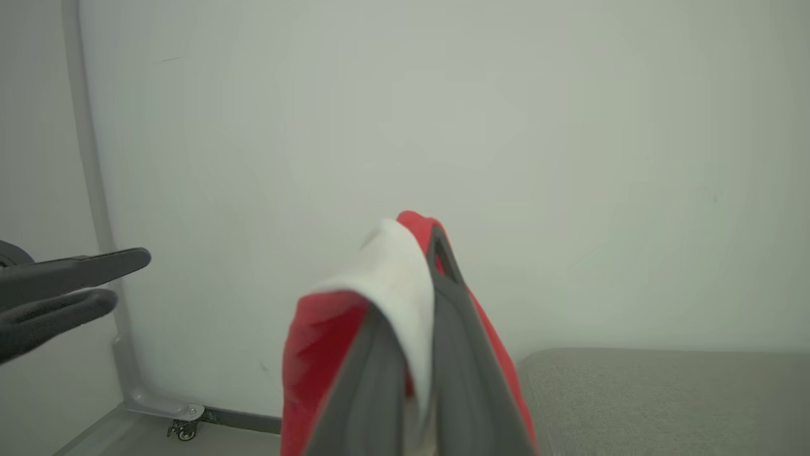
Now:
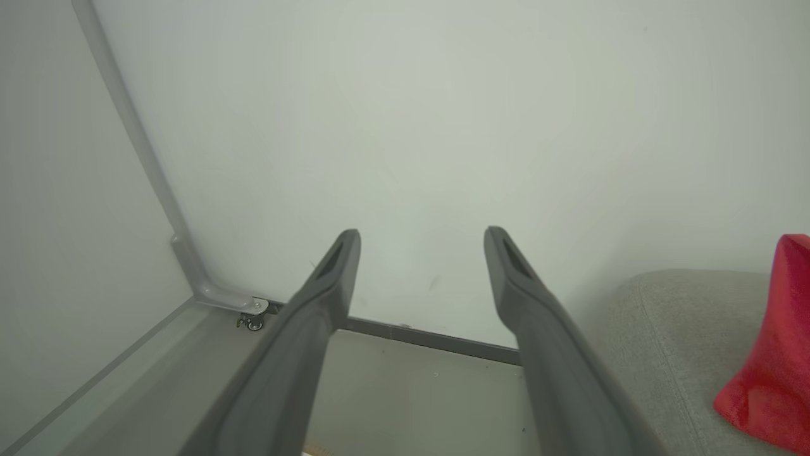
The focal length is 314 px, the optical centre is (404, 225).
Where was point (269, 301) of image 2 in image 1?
[205, 407]
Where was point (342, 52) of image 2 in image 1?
[305, 190]
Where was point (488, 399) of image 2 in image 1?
out of view
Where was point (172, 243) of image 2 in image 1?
[113, 344]
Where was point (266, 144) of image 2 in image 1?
[231, 252]
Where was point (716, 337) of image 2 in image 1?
[570, 397]
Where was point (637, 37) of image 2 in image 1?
[499, 194]
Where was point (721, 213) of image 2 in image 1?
[575, 307]
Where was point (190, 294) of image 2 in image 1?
[120, 399]
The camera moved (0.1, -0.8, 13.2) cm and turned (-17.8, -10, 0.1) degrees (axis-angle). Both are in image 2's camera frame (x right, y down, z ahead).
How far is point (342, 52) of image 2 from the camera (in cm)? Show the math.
Same point in image 1: (305, 190)
Lens distortion: small
Corrected for the turn = (305, 190) rotated by (17.8, 10, -0.1) degrees = (357, 88)
Disparity in y = 88 − 52 = 36 px
Pixels from centre = 88 − 225 = -137 px
Depth = (focal length × move down − pixels from centre × move ahead) ÷ disparity = (314 × (-0.8) − (-137) × 13.2) ÷ 36 = (-251.2 − (-1808.4)) ÷ 36 = 1557.2 ÷ 36 = 43.3 cm
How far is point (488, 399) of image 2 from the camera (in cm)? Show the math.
Same point in image 1: out of view, so can't triangulate
Estimated depth ≈ 58.8 cm
